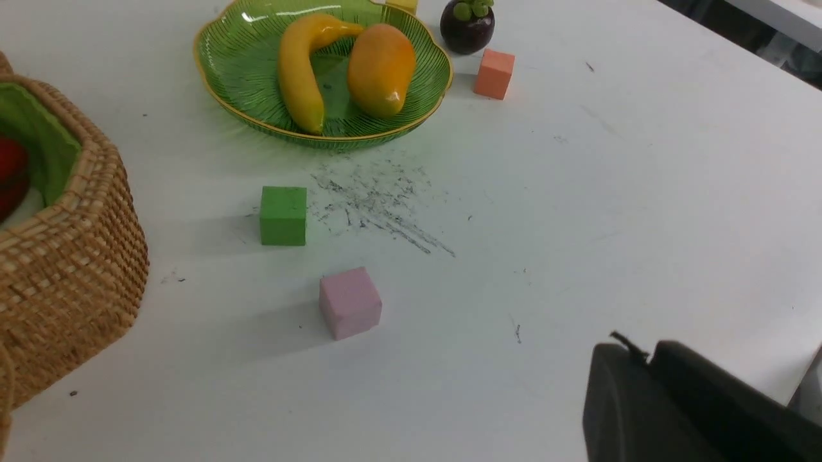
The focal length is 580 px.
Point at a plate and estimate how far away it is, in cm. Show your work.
Pixel: (238, 39)
Endpoints: (201, 75), (453, 75)
Size in pixels = 453 - 201 = 252 px
Physical size ~ 24.5 cm
Depth = focal length * physical size / size in pixels = 580 * 24.5 / 252 = 56.4 cm
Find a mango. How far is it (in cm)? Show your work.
Pixel: (381, 59)
Endpoints: (349, 61), (411, 80)
Size in pixels = sqrt((411 - 349)**2 + (80 - 61)**2) = 65 px
Physical size ~ 6.3 cm
Depth = focal length * physical size / size in pixels = 580 * 6.3 / 65 = 56.2 cm
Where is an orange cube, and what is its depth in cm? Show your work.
Pixel: (498, 61)
Endpoints: (488, 96), (500, 52)
Size in pixels = sqrt((500 - 488)**2 + (96 - 52)**2) = 46 px
Physical size ~ 4.8 cm
Depth = focal length * physical size / size in pixels = 580 * 4.8 / 46 = 60.5 cm
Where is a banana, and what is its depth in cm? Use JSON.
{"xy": [318, 29], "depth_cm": 59.5}
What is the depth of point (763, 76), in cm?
82.4
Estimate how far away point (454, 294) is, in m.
0.48
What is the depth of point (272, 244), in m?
0.47
